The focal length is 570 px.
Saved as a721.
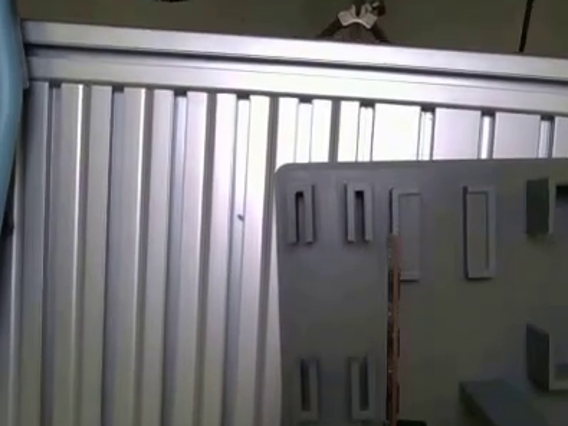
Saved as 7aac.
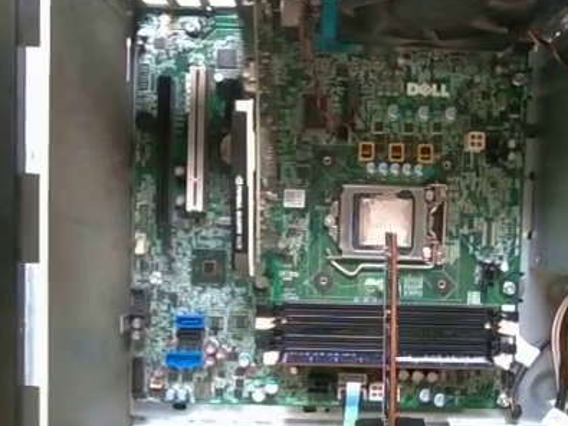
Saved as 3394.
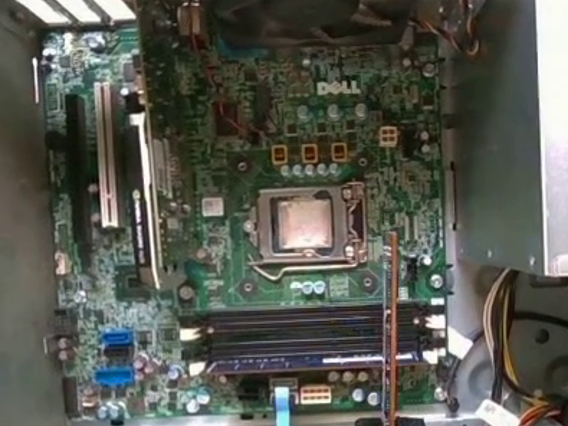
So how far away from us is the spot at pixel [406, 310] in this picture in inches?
The camera is 13.5 inches from the spot at pixel [406, 310].
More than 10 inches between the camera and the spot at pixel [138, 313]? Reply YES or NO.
YES
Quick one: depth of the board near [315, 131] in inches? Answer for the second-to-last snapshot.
Its depth is about 14.2 inches.
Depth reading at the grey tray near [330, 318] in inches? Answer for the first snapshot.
It's 14.1 inches away.
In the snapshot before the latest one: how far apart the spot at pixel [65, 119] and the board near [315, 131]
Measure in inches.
The distance is about 5.7 inches.
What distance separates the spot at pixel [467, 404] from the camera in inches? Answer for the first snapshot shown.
That's 13.5 inches.
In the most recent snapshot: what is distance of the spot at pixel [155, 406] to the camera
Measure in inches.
14.2 inches.
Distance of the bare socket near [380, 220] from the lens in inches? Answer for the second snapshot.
I'd say 13.8 inches.
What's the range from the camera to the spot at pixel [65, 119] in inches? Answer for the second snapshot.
I'd say 11.3 inches.
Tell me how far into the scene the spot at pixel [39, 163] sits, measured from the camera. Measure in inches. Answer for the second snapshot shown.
Roughly 8.5 inches.
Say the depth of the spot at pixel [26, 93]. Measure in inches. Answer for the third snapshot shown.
I'd say 14.2 inches.
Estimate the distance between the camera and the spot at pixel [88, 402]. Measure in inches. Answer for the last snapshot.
Estimated at 14.2 inches.
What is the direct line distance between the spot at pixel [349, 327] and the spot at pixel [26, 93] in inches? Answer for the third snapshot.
I'd say 9.4 inches.
